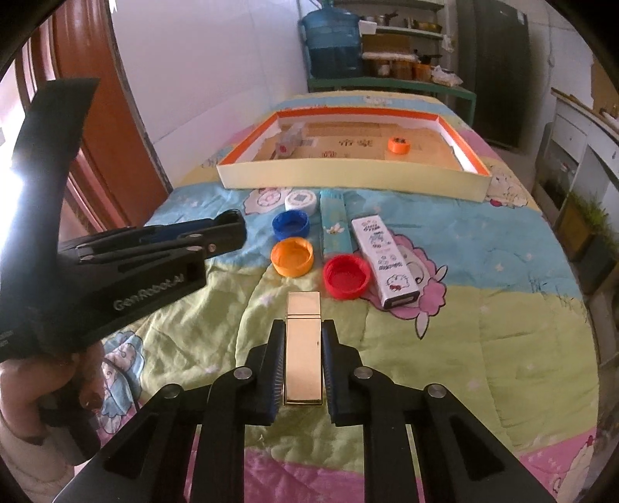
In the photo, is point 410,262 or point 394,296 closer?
point 394,296

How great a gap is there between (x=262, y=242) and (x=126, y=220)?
20.7cm

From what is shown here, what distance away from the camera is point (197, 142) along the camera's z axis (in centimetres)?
33.6

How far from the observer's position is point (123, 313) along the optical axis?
0.213 feet

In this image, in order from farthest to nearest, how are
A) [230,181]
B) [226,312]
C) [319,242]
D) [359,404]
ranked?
[230,181] → [319,242] → [226,312] → [359,404]

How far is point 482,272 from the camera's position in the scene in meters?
0.148

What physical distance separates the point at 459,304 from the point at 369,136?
288 millimetres

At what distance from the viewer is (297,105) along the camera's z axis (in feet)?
1.743

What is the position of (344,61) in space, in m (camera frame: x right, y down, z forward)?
(0.182, -0.944, 0.798)

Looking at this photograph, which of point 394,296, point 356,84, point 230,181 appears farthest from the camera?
point 356,84

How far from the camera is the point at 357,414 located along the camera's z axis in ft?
0.198

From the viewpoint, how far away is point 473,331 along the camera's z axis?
12.3 cm

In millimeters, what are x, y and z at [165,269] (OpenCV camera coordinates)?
(-53, 2, 79)

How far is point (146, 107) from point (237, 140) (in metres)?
0.197

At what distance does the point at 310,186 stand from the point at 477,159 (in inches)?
7.81

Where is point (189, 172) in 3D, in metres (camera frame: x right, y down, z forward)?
(-0.186, -0.148, 0.331)

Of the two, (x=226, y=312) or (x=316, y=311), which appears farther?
(x=226, y=312)

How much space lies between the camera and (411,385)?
0.111 m

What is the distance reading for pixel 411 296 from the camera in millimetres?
140

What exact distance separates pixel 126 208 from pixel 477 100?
229.8cm

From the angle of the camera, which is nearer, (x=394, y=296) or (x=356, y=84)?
(x=394, y=296)

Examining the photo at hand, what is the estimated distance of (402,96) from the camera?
0.550 metres

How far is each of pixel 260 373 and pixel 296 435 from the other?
60mm
